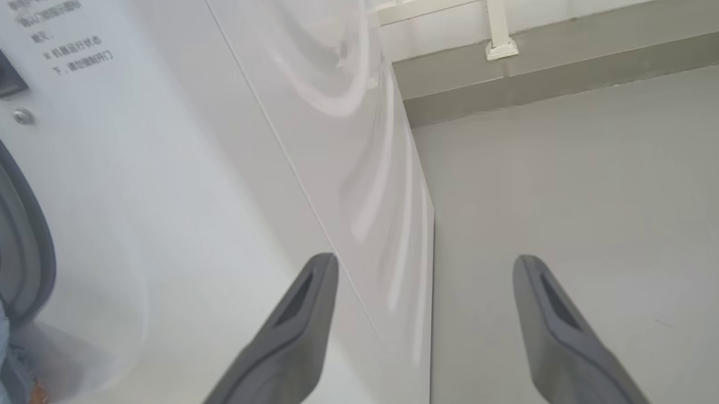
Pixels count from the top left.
estimated depth of the spot at <177, 400> (mm): 375
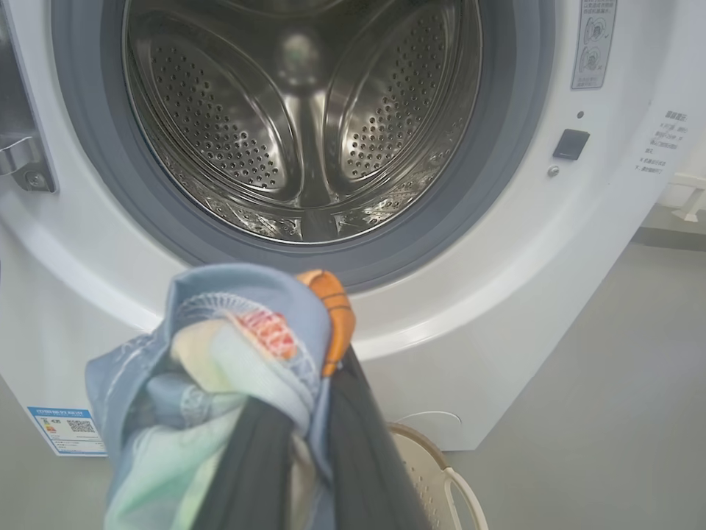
estimated depth of the spot at <530, 291> (mm): 365
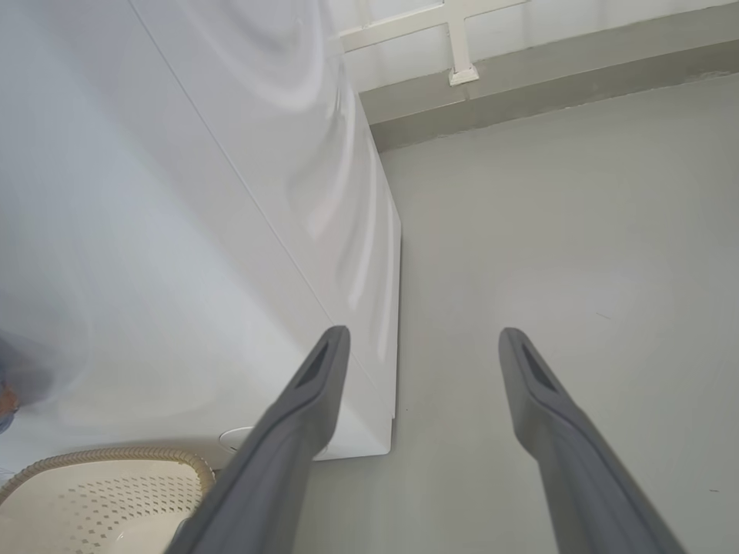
estimated depth of the spot at <43, 139> (mm): 175
